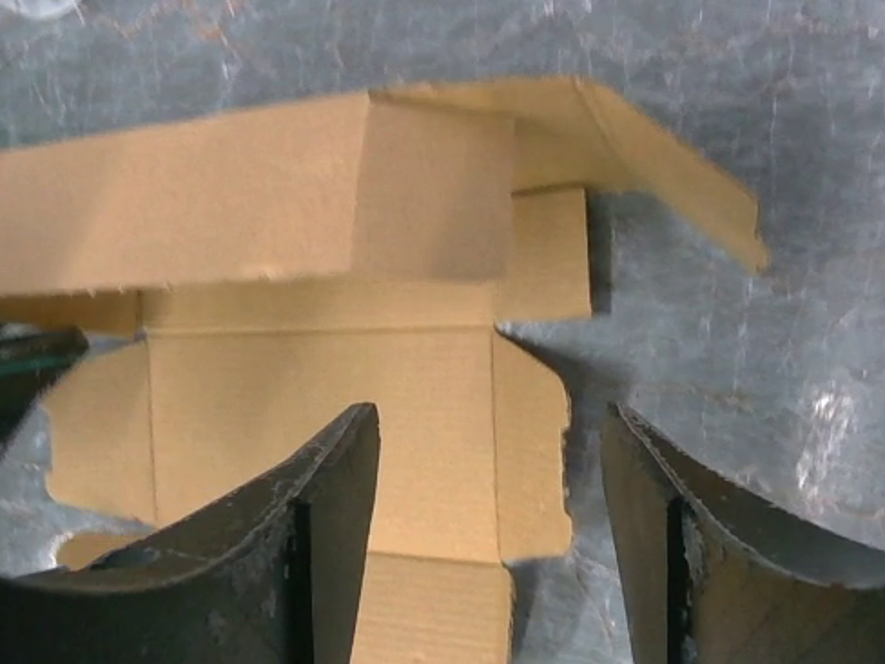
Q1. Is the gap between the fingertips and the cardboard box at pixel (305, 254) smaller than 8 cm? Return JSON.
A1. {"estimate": true}

